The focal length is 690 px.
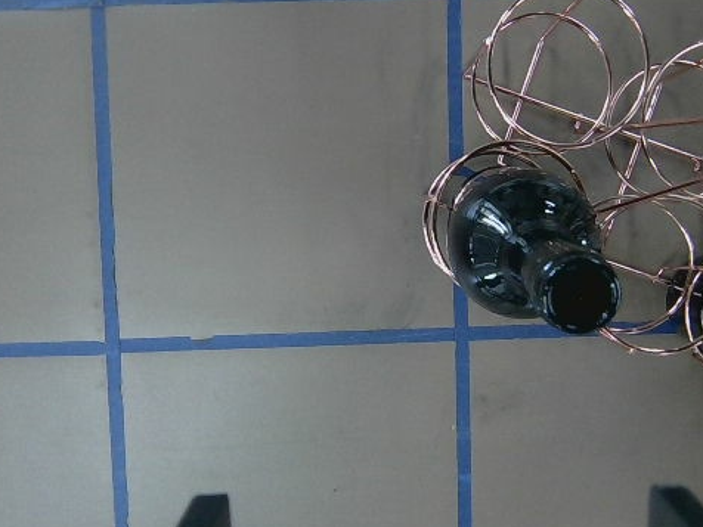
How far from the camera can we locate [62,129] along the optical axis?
0.480 m

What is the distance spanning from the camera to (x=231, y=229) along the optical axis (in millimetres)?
482

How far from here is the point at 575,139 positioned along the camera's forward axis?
468 mm

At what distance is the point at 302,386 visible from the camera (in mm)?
489

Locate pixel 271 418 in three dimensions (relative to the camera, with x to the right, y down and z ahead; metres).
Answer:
(-0.057, 0.110, 0.492)

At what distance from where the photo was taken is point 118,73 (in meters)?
0.476

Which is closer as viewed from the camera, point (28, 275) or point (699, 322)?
point (699, 322)

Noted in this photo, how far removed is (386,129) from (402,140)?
0.014 meters

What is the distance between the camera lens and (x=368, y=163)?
1.558 feet

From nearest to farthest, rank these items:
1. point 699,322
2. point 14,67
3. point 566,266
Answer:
point 566,266, point 699,322, point 14,67

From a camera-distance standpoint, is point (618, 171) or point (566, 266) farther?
point (618, 171)

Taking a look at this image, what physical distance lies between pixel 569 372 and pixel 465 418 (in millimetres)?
80

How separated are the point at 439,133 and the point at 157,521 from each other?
34.0cm

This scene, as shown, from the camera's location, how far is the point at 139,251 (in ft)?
1.592

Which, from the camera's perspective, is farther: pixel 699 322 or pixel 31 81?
pixel 31 81

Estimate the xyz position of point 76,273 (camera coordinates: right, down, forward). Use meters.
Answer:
(-0.191, 0.007, 0.488)

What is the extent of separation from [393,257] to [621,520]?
0.824 ft

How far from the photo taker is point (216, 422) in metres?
0.493

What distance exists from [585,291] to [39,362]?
0.406 m

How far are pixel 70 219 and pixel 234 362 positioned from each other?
15.0 centimetres

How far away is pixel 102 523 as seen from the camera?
50.2 cm

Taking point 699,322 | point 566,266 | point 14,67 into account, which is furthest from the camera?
point 14,67

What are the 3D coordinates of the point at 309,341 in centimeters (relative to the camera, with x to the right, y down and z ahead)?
(-2.9, 5.5, 48.7)
